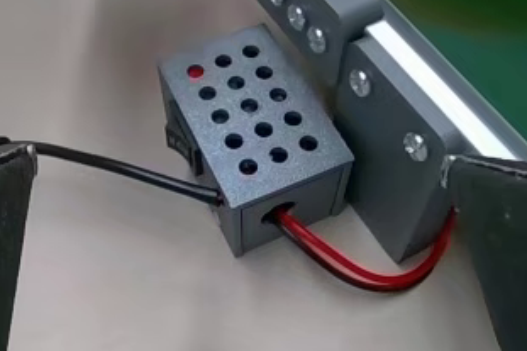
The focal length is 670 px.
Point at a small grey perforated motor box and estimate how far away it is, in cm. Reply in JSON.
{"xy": [258, 136], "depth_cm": 19.5}
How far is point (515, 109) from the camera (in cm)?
15.5
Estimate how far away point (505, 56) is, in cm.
16.4
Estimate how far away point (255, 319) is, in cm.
19.6
